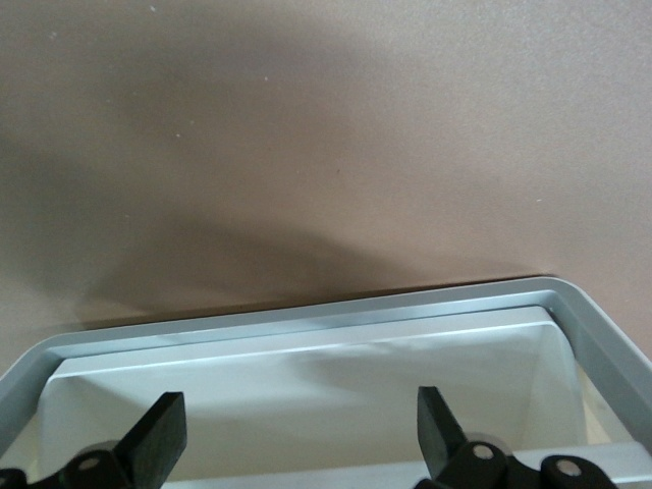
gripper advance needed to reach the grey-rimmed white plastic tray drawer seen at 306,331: 4.2 cm
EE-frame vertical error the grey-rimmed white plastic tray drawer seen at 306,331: Up by 1.6 cm
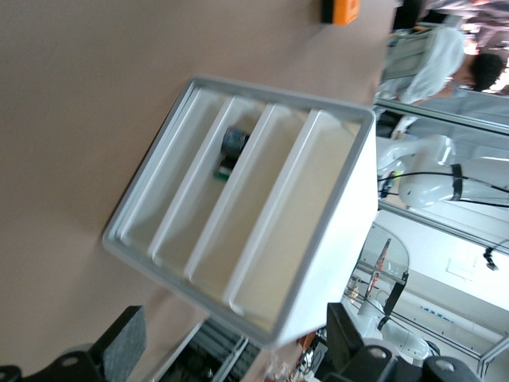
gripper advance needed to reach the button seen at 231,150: 30.0 cm
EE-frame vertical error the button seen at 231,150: Up by 10.0 cm
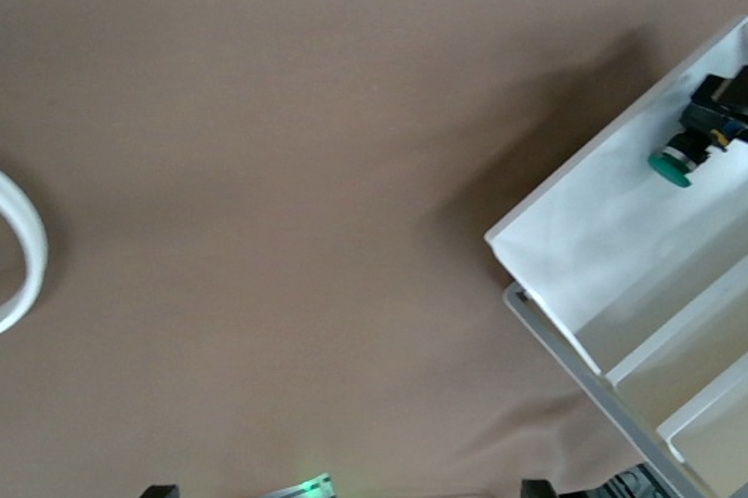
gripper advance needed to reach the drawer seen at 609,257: 36.7 cm
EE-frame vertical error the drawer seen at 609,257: Up by 4.9 cm
